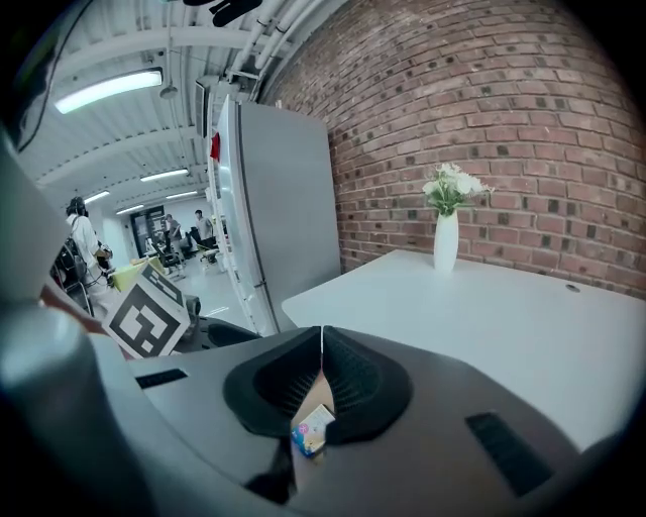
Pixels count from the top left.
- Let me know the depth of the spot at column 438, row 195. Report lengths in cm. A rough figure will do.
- Roughly 34 cm.
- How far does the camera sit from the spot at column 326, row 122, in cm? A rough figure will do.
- Roughly 81 cm.
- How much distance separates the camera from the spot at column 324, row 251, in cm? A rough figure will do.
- Roughly 87 cm.
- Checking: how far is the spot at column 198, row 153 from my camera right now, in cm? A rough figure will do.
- Roughly 277 cm.
